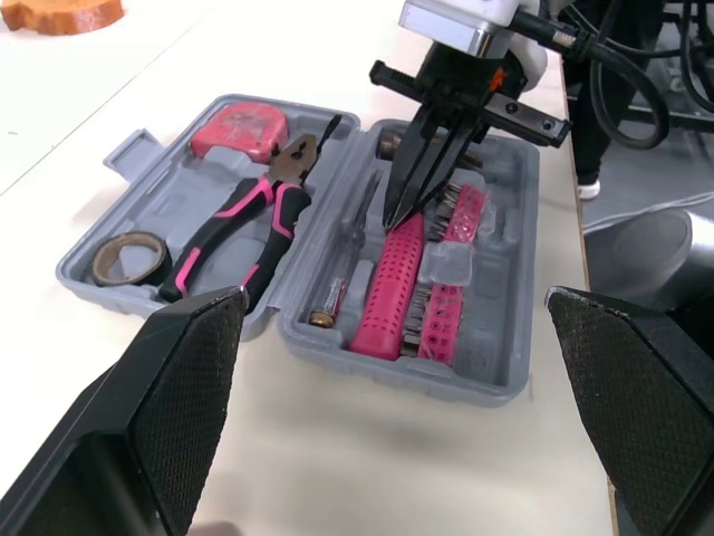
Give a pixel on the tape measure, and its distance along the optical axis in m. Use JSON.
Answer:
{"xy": [237, 128], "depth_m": 0.318}

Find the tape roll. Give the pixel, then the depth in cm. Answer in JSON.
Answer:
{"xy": [123, 257], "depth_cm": 25.3}

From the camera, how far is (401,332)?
21.9cm

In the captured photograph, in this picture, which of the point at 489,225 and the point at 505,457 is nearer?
the point at 505,457

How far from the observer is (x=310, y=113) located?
0.337m

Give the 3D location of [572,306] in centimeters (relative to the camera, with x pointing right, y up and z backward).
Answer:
(4.5, -0.9, -9.4)

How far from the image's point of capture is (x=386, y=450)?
0.640ft

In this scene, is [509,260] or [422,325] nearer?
[422,325]

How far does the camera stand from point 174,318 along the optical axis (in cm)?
7.4

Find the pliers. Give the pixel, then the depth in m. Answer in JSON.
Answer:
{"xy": [223, 225], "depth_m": 0.263}

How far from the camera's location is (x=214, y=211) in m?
0.277

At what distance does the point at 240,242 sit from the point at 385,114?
175mm

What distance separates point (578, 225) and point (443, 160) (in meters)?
0.114

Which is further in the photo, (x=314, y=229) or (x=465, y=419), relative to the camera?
(x=314, y=229)

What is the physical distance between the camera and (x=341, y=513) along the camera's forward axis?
179mm

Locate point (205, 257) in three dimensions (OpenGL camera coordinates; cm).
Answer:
(-8.7, 0.5, -25.2)

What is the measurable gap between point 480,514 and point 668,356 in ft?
0.470

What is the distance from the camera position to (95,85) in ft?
1.308

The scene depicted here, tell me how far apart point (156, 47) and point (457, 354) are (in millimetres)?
433

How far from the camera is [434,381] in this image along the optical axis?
0.196 m

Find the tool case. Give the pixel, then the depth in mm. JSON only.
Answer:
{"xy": [143, 212], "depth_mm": 277}
